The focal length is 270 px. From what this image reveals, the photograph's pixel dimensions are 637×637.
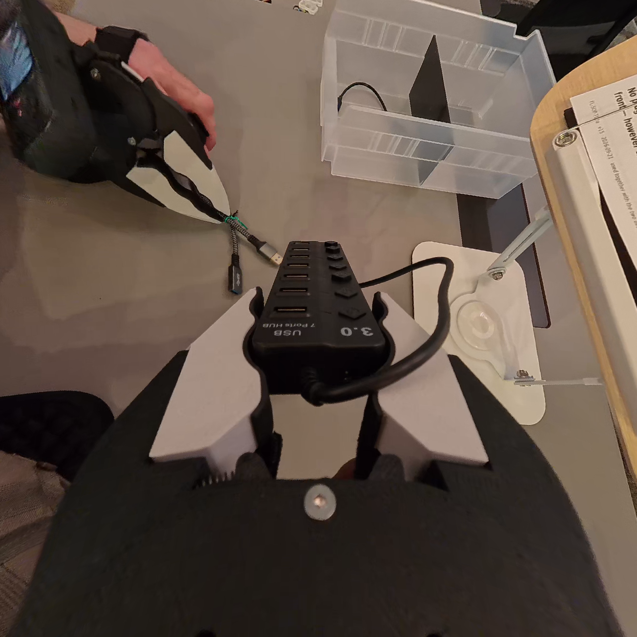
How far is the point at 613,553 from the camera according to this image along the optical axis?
29.2 cm

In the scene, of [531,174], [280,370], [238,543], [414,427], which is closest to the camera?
[238,543]

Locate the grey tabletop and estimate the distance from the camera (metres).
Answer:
[293,113], 0.391 metres

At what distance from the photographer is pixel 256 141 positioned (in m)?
0.37

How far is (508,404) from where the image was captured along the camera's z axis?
0.32m

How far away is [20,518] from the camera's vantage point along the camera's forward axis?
7.81 inches

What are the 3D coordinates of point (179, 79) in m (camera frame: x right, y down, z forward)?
(-0.119, -0.205, 0.228)

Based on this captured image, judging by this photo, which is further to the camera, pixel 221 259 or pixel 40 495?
pixel 221 259

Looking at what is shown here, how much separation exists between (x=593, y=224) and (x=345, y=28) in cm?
41.4

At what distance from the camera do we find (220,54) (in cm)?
40.0

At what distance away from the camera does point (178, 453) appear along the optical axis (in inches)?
2.41

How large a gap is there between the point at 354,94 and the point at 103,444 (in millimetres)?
533

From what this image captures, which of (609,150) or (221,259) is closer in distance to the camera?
(609,150)

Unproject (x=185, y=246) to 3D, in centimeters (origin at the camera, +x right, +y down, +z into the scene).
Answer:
(-15.3, -8.3, 30.8)

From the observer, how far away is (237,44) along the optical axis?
16.18 inches

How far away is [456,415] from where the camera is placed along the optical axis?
0.231 ft

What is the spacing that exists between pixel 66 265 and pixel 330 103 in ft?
1.19

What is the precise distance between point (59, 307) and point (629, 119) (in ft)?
1.63
